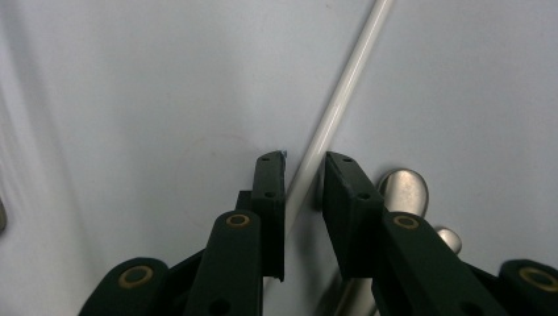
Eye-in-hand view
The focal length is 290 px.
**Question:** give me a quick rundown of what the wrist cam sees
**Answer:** A black two-finger gripper is over a pale grey-white surface, with a thin white rod running diagonally between and beyond its jaws. Some shiny metal objects with rounded ends are partly hidden behind the right finger. A bit of another dark object shows at the left edge.

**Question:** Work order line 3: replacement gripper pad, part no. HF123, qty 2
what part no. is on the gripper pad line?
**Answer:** HF123

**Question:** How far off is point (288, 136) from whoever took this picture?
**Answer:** 11.0 cm

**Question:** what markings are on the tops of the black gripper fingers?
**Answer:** brass-coloured rings around round holes

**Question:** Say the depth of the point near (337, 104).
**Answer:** 10.8 cm

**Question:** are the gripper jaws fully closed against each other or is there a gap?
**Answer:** There's a gap between the jaws, so they aren't fully closed.

